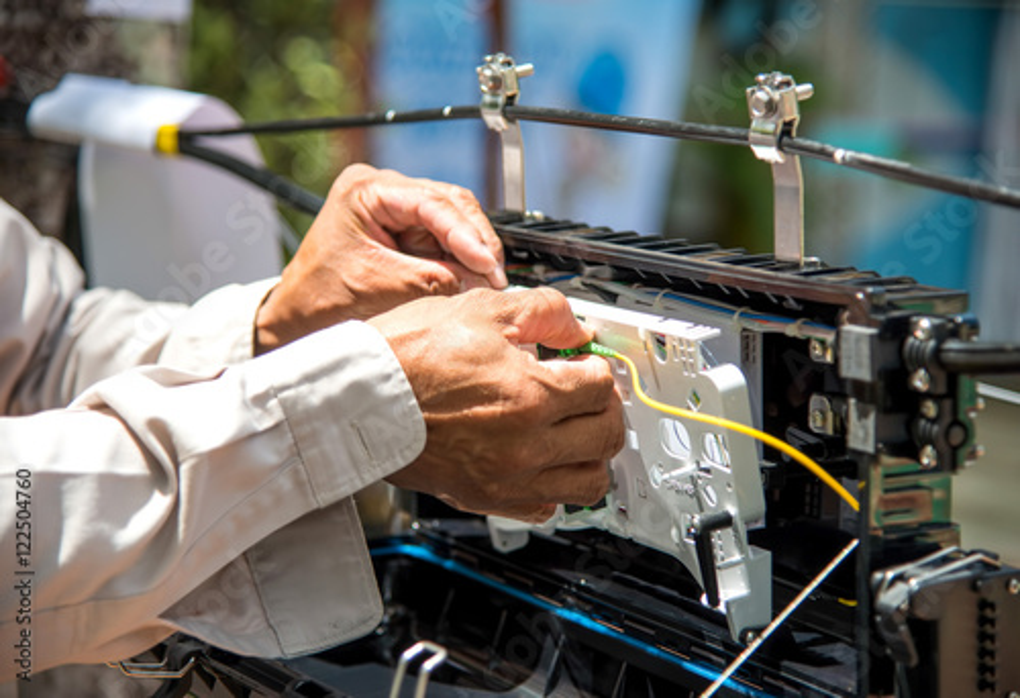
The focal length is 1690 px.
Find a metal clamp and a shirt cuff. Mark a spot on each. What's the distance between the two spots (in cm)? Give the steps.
Metal clamp: at (784, 166), depth ≈ 96.3 cm
Shirt cuff: at (345, 407), depth ≈ 96.7 cm
Gap across the image ≈ 28.6 cm
Depth gap = 96.7 − 96.3 = 0.4 cm
Straight-line distance = √(gap across the image² + depth gap²) = √(28.6² + 0.4²) = 28.6 cm
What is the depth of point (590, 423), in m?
1.016
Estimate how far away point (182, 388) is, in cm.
99.5
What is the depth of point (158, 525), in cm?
95.4
